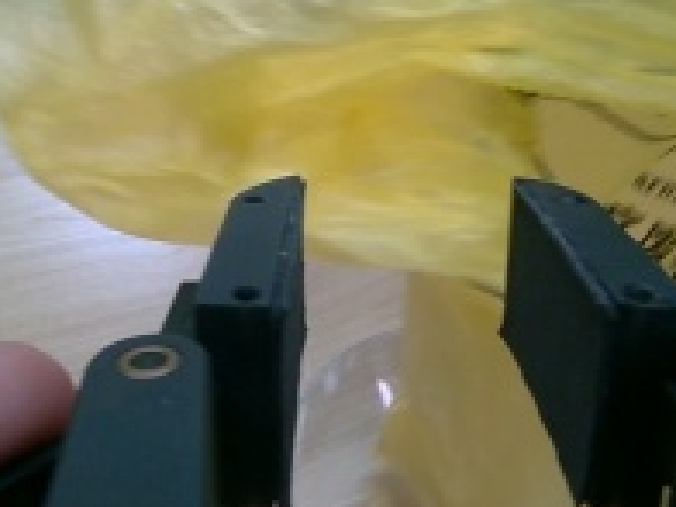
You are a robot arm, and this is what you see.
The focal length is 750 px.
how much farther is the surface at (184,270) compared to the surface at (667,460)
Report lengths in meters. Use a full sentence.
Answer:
The surface at (184,270) is farther from the camera than the surface at (667,460) by 0.263 m.
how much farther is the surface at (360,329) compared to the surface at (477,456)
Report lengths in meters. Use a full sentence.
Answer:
The surface at (360,329) is farther from the camera than the surface at (477,456) by 0.105 m.
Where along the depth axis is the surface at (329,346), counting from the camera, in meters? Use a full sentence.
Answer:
The camera sees the surface at (329,346) at a depth of 0.318 m.
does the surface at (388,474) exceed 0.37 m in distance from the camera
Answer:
no
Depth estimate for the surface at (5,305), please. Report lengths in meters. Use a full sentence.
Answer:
The surface at (5,305) appears at a camera distance of 0.315 m.
